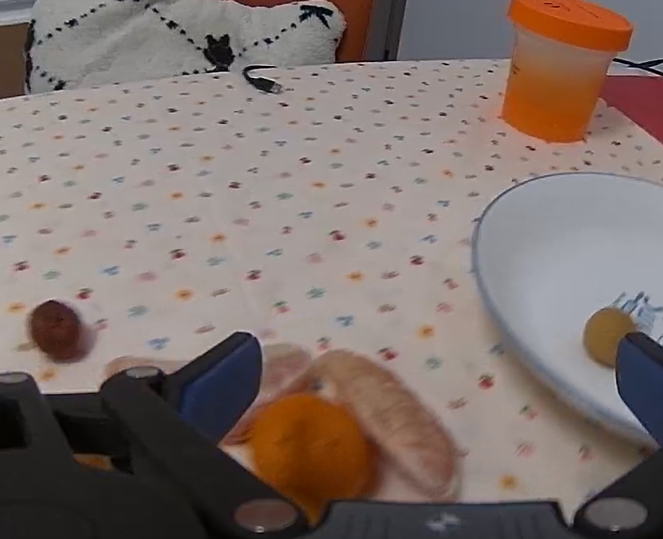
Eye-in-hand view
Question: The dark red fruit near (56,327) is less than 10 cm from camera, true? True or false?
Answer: false

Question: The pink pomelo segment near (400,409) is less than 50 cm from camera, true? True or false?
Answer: true

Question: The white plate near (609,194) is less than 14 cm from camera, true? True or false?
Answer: false

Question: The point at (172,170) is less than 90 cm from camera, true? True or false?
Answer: true

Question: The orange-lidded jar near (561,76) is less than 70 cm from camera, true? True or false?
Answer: true

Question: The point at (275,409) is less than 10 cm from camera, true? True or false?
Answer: false

